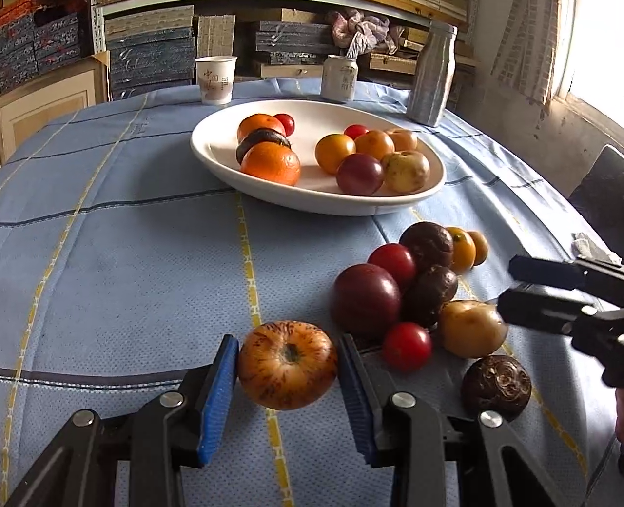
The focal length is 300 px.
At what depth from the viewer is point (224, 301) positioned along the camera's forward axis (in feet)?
0.557

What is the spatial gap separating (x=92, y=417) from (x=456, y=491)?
152 millimetres

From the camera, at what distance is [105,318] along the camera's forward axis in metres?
0.146

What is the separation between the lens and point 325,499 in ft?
0.318

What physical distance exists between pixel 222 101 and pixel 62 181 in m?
0.303

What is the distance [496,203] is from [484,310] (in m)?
0.214

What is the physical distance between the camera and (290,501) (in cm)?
9.5

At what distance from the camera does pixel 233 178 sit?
203 millimetres

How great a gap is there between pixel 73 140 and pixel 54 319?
1.151 feet

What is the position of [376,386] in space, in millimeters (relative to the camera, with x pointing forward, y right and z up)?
(84, 20, -40)

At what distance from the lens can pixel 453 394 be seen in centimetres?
13.9

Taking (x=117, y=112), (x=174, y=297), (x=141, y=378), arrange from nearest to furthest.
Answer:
(x=141, y=378), (x=174, y=297), (x=117, y=112)

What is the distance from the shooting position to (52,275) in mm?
158

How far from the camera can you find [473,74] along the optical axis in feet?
4.408

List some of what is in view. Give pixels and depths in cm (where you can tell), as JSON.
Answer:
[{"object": "crumpled tissue", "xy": [591, 248]}, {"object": "metal bottle", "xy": [431, 75], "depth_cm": 44.2}, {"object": "streaked orange-yellow fruit", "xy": [288, 364], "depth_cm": 10.6}, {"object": "drink can", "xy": [340, 77], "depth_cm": 47.9}, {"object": "paper cup", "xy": [216, 79], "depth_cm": 41.7}, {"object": "white oval bowl", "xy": [412, 193]}]

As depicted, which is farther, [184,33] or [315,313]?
[184,33]

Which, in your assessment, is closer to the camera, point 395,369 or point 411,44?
point 395,369

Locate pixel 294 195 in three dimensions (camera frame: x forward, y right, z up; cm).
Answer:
(19.5, -1.1, 3.8)
